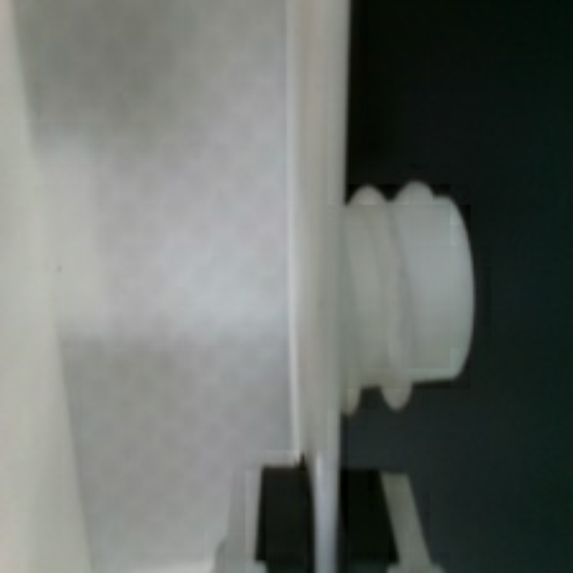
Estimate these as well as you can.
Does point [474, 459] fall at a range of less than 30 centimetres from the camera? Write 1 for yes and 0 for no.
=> 1
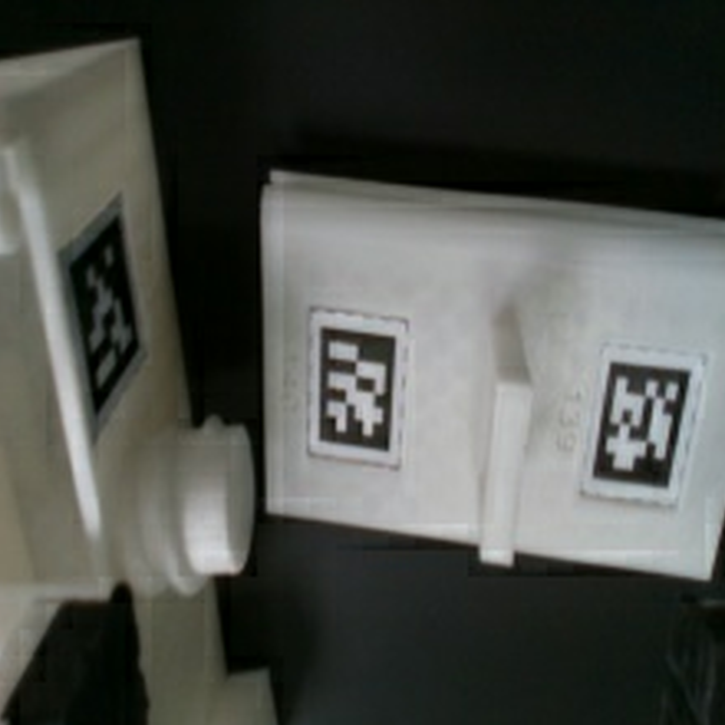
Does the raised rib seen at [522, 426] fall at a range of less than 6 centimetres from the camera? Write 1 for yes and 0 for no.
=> 0
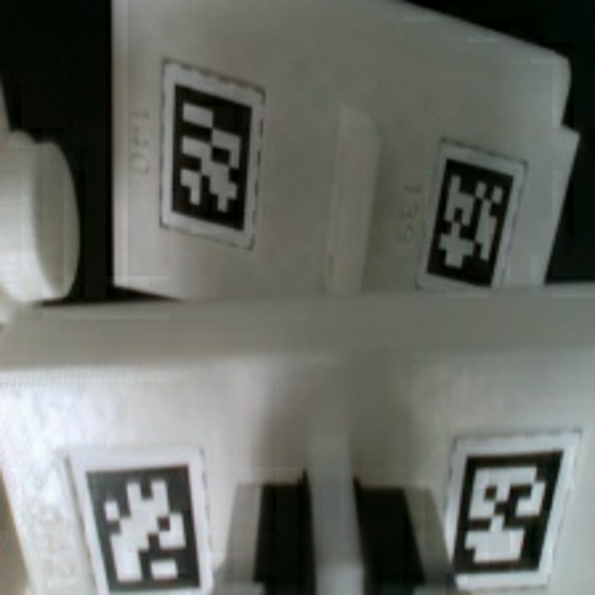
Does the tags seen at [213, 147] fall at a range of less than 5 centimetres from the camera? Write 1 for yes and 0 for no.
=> 0
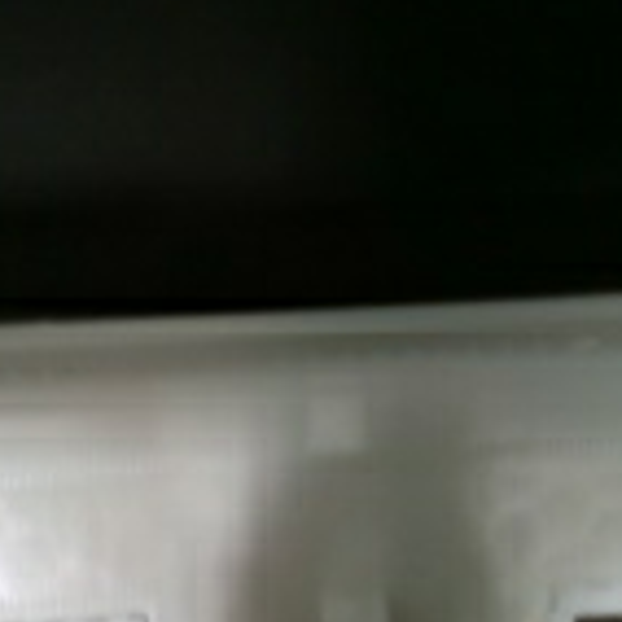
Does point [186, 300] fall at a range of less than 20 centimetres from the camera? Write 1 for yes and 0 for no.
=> 1
